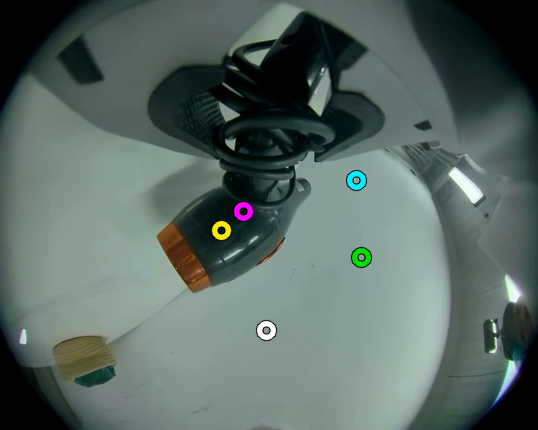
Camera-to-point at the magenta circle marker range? 11.3 centimetres
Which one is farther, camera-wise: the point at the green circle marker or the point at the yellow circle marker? the point at the green circle marker
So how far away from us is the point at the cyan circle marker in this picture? 79.0 centimetres
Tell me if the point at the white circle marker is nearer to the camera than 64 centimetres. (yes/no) yes
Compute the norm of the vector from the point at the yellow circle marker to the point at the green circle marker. 57.1 centimetres
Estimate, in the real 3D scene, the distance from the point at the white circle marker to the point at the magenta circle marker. 36.0 centimetres
